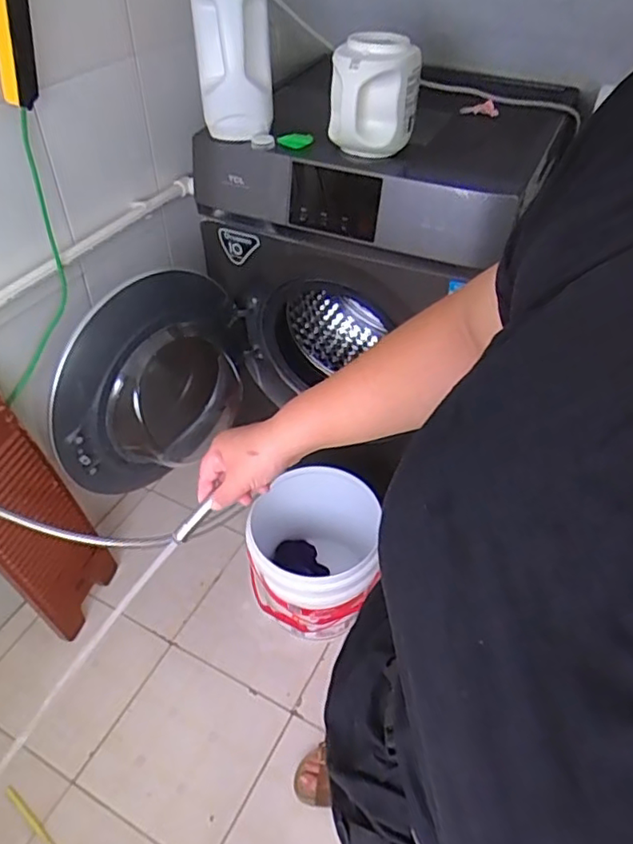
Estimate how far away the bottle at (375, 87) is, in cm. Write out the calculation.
Edges: (374, 31), (374, 159)
Physical size ≈ 20.3 cm
Size in the image = 159 - 31 = 128 px
Focal length ≈ 610 px
Depth = focal length × physical size / size in the image = 610 × 20.3 / 128 = 96.7 cm
